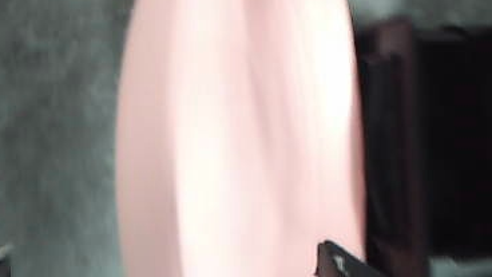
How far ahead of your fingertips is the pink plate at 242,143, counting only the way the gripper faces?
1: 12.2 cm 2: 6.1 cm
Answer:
1: 12.2 cm
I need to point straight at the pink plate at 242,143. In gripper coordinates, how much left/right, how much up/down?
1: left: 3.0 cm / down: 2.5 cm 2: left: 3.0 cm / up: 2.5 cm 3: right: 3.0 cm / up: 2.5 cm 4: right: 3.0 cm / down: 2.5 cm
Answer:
4: right: 3.0 cm / down: 2.5 cm
